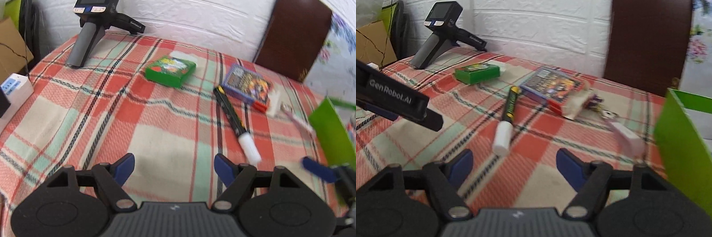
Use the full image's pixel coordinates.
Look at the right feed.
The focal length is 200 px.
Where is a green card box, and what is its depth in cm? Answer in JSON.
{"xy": [477, 73], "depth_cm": 31.6}
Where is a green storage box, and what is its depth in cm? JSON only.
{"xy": [684, 149], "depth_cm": 14.1}
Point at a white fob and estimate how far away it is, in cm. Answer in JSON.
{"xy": [623, 133], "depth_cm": 20.8}
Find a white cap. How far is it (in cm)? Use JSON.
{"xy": [502, 138], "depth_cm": 21.0}
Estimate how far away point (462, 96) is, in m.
0.306
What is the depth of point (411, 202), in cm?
5.5
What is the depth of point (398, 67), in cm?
42.6
